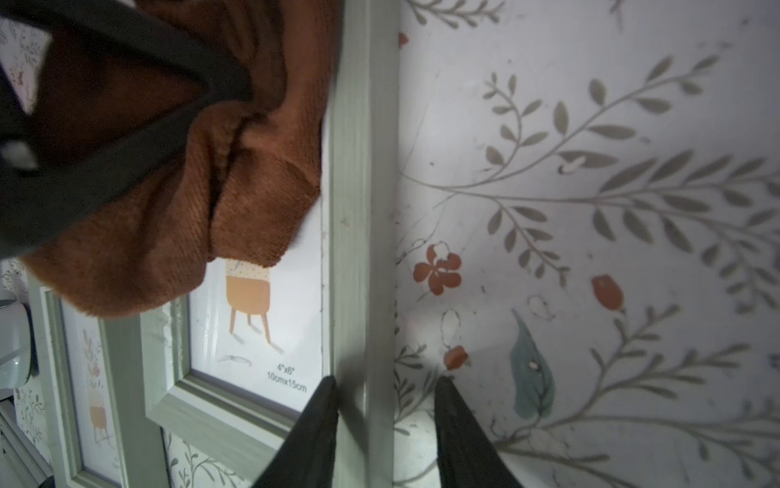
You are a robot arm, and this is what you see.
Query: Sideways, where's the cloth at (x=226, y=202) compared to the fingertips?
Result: left: 0.056 meters
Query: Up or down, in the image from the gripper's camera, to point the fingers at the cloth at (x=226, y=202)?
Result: up
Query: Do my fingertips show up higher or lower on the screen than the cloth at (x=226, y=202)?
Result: lower
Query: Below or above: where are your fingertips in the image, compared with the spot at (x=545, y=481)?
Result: above
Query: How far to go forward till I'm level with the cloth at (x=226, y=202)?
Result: approx. 0.027 meters
